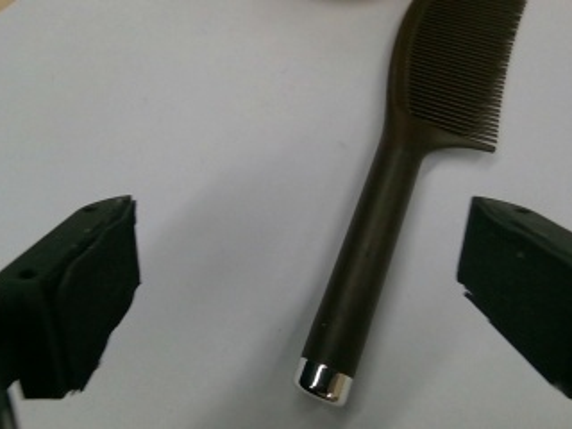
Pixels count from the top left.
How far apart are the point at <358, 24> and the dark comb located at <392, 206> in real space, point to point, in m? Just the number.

0.106

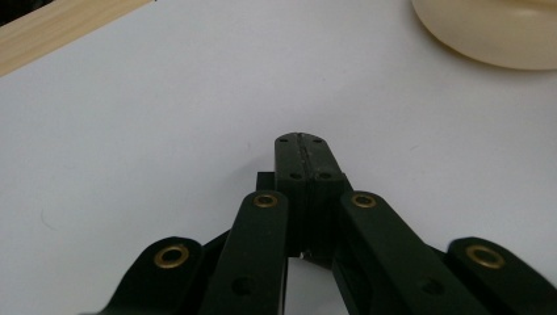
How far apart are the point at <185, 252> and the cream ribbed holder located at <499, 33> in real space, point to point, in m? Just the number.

0.141

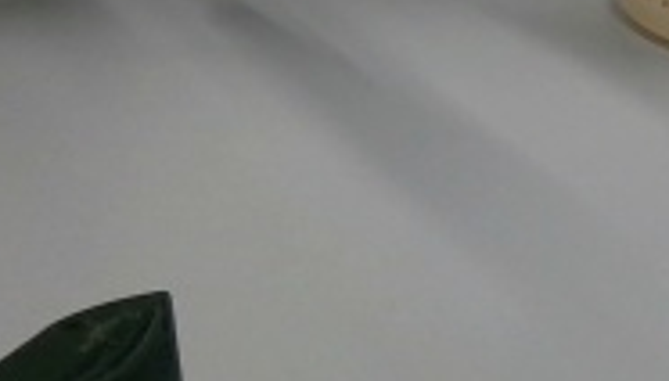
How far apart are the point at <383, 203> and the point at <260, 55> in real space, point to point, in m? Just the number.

0.115

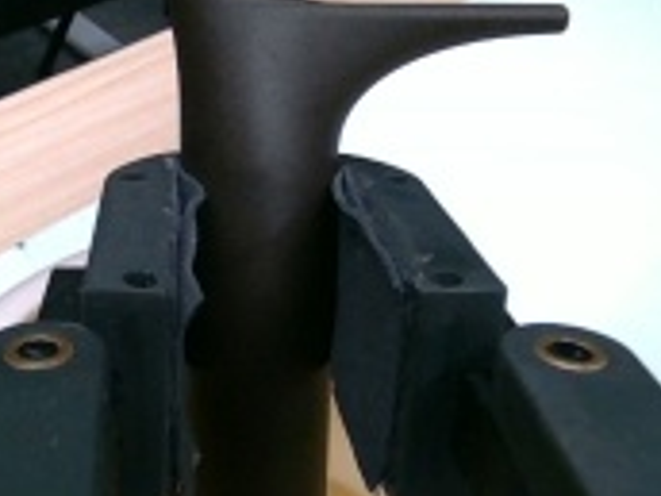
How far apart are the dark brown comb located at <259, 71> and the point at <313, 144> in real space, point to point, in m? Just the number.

0.011

